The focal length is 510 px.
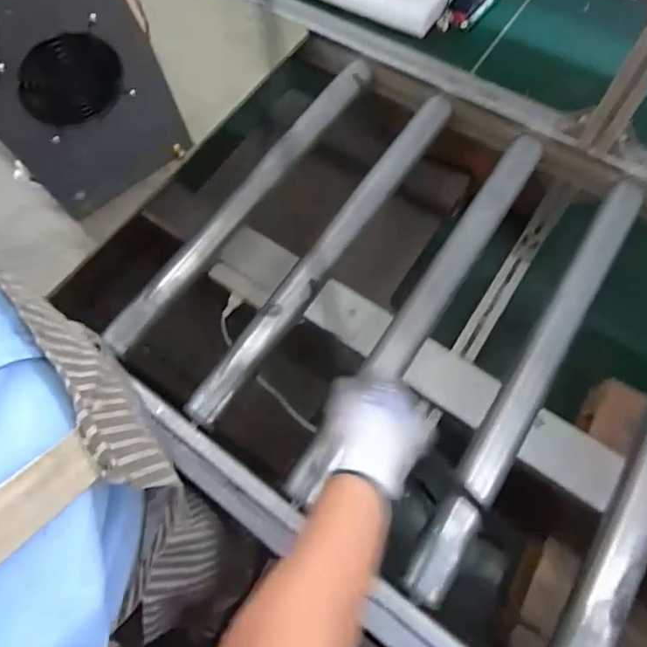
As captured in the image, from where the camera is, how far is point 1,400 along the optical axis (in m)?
0.244

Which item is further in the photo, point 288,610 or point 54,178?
point 54,178

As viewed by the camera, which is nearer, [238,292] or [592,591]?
[592,591]

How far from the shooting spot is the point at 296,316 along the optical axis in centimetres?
66.4

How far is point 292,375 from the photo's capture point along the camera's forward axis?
1137mm

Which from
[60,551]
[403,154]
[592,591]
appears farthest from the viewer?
[403,154]

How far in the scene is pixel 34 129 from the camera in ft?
1.812

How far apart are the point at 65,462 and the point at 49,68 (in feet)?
1.533

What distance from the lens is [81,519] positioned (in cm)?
25.2

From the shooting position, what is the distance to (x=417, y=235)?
4.634ft

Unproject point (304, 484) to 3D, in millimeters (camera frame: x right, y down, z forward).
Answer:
(-21, 169, 576)

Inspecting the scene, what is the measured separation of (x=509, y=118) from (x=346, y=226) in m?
0.299

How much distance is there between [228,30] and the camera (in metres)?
0.854

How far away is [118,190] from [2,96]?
20.4cm

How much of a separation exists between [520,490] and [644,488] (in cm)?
66.2

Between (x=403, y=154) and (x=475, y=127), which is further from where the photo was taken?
(x=475, y=127)

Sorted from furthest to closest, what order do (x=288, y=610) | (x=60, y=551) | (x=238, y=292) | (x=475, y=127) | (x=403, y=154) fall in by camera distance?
(x=238, y=292)
(x=475, y=127)
(x=403, y=154)
(x=288, y=610)
(x=60, y=551)

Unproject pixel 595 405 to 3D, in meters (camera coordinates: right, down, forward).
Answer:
(0.672, 0.193, 1.293)

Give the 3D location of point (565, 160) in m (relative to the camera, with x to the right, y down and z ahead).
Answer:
(0.365, -0.249, 0.739)

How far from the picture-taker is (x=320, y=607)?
13.42 inches

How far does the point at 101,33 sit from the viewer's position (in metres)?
0.515

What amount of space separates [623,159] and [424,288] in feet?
1.132

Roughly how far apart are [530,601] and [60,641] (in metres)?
1.043
